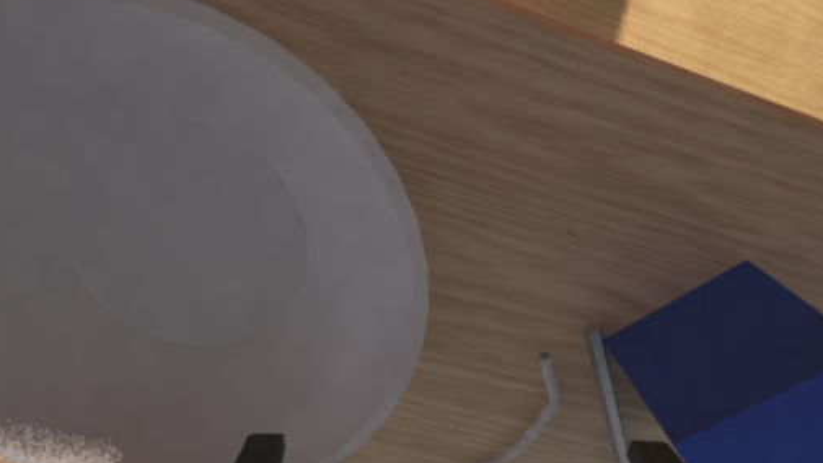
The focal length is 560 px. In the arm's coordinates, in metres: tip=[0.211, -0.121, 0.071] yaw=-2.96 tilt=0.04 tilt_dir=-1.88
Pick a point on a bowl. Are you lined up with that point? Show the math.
Bowl: at (123, 238)
Where the gripper would land: (435, 336)
Error right in the picture ≈ -0.083 m
Error up in the picture ≈ 0.031 m
Picture right, in the arm's axes = (cos(yaw), sin(yaw)) = (cos(-2.96), sin(-2.96)) = (-0.984, -0.181)
Picture up, in the arm's axes = (-sin(yaw), cos(yaw)) = (0.181, -0.984)
Move = error right × picture right + error up × picture up = -0.083 × (-0.984, -0.181) + 0.031 × (0.181, -0.984) = (0.087, -0.015) m
Target = tip + move = (0.211, -0.121) + (0.087, -0.015) = (0.298, -0.136) m
Distance to move = √(0.087² + (-0.015)²) = 0.088 m
Lined up (within 0.02 m)? 0.088 ≥ 0.02, so no
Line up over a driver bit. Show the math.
Driver bit: at (611, 416)
Where the gripper would land: (435, 336)
Error right in the picture ≈ 0.055 m
Error up in the picture ≈ -0.026 m
Picture right, in the arm's axes = (cos(yaw), sin(yaw)) = (cos(-2.96), sin(-2.96)) = (-0.984, -0.181)
Picture up, in the arm's axes = (-sin(yaw), cos(yaw)) = (0.181, -0.984)
Move = error right × picture right + error up × picture up = 0.055 × (-0.984, -0.181) + (-0.026) × (0.181, -0.984) = (-0.059, 0.016) m
Target = tip + move = (0.211, -0.121) + (-0.059, 0.016) = (0.152, -0.105) m
Distance to move = √((-0.059)² + 0.016²) = 0.061 m
Lined up already (within 0.02 m)? 0.061 ≥ 0.02, so no
